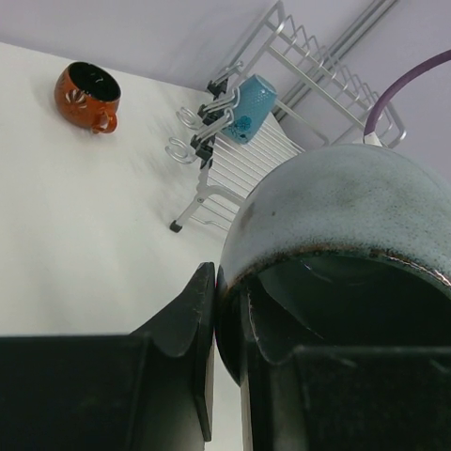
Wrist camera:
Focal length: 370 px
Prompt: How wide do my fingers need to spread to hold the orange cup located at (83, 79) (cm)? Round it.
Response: Roughly 8 cm.

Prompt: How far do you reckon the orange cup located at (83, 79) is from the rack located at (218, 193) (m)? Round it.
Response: I get 0.25 m.

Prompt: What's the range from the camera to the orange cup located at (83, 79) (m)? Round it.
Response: Maybe 0.50 m.

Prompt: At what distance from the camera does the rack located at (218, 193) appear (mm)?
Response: Somewhere near 464 mm.

